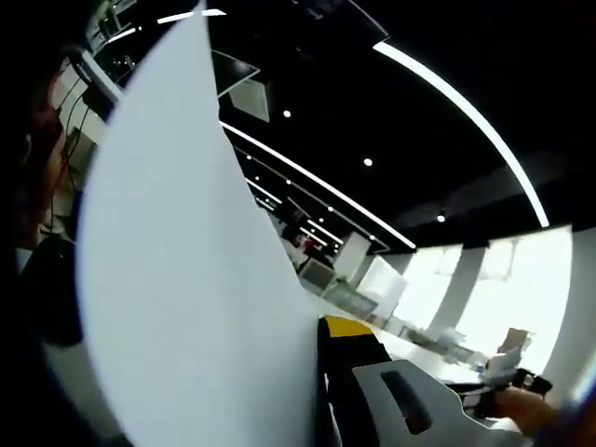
**Question:** What is the distance between the camera and pixel 391,297? Report lengths in cm. Digits only.
**Answer:** 227

**Question:** What is the distance between the camera and pixel 236,88? Report lengths in cm. Digits only.
**Answer:** 247

**Question:** What is the distance between the camera and pixel 332,292? Report lengths in cm. Digits only.
**Answer:** 150

**Question:** What is the distance between the camera and pixel 463,194? Report lengths in cm. Digits only.
**Answer:** 220

**Question:** What is the distance between the camera and pixel 372,304? Report lengths in cm. Digits only.
**Answer:** 124

**Question:** What is the distance between the camera and pixel 225,79? Report lengths in cm. Digits only.
**Answer:** 29

**Question:** Along the viewing direction, how far away is pixel 315,266? Report lengths in cm. Digits only.
**Answer:** 248

